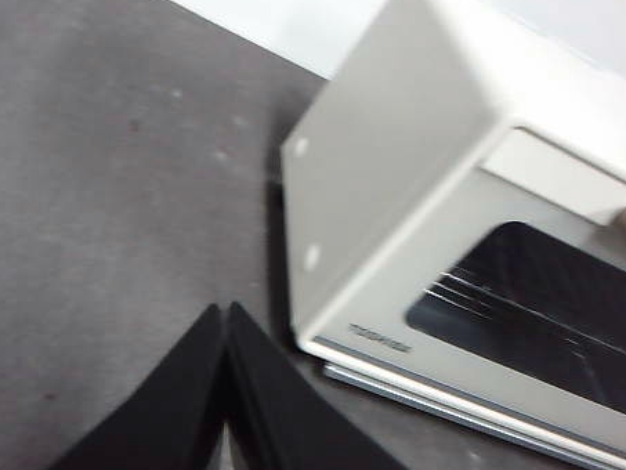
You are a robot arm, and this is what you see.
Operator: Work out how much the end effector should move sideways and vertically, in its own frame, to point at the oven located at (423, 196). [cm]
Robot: Move the gripper 9.3 centimeters to the right and 4.6 centimeters down.
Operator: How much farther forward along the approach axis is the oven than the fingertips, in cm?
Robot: Approximately 17.1 centimeters.
